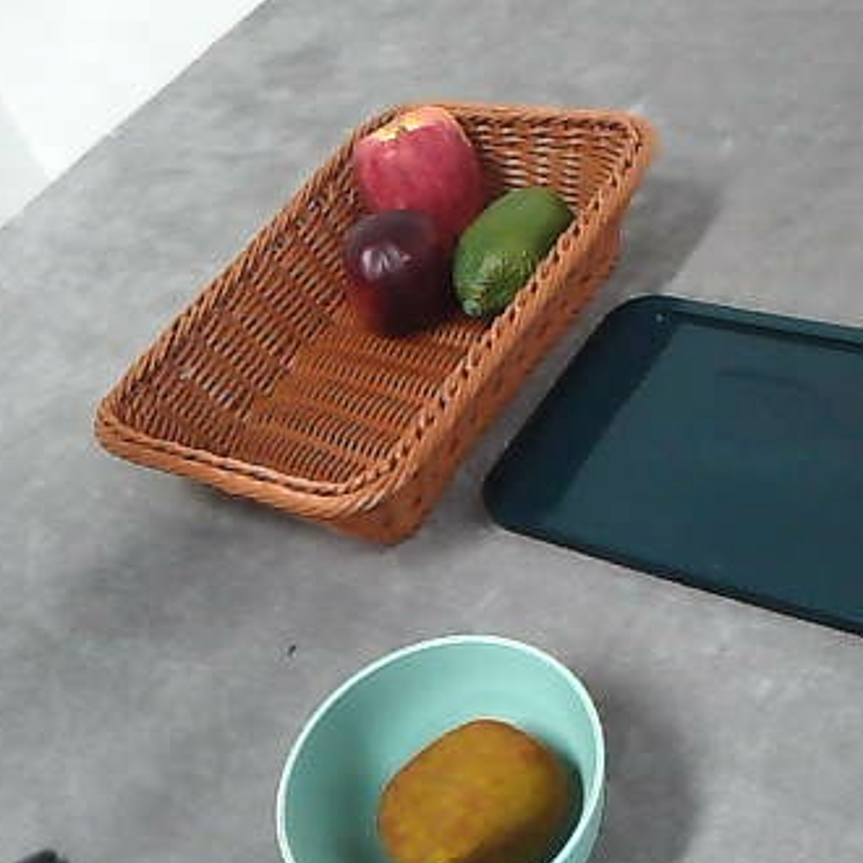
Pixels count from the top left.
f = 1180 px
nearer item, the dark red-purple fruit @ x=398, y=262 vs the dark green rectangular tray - the dark green rectangular tray
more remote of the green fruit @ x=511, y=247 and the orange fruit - the green fruit
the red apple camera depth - 63.6cm
